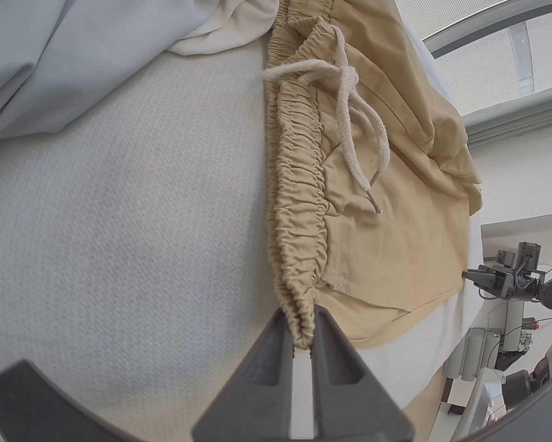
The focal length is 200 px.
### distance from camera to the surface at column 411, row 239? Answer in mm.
175 mm

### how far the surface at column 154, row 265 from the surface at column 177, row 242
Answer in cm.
1.3 cm

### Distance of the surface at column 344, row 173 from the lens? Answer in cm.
11.2 cm

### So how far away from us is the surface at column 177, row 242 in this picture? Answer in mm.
77 mm

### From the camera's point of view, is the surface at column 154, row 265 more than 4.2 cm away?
Yes

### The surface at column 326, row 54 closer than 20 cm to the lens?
Yes

